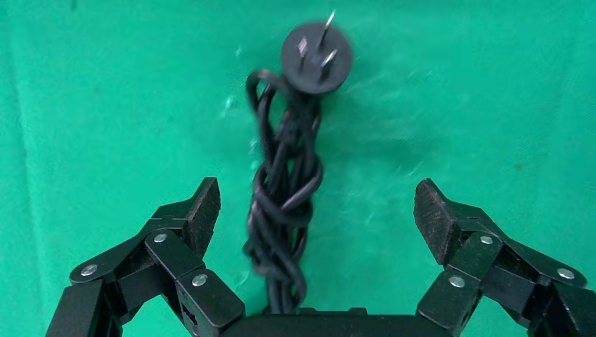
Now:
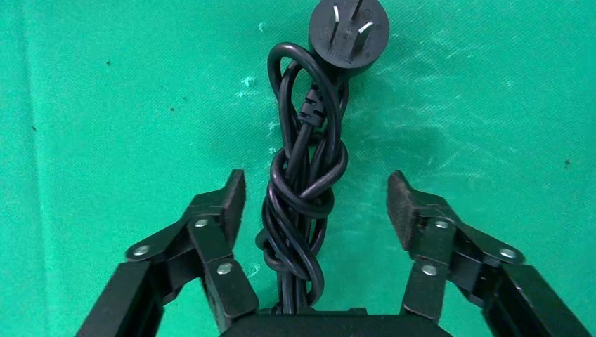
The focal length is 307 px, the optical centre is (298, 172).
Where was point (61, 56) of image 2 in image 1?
[49, 89]
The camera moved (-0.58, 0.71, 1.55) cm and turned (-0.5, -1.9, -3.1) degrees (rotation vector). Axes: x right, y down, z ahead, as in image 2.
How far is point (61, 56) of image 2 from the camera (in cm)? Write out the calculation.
Match in image 1: (49, 89)
Lens distortion: small
Corrected for the turn = (49, 89) rotated by (0.5, 1.9, 3.1) degrees = (70, 75)
Parallax in y = 75 - 56 = 19 px
Pixels from centre = 75 - 172 = -97 px
Depth = (focal length * move down - pixels from centre * move ahead) / parallax = (307 * 0.71 - (-97) * 1.55) / 19 = (217.97 - (-150.35)) / 19 = 368.32 / 19 = 19.4 cm
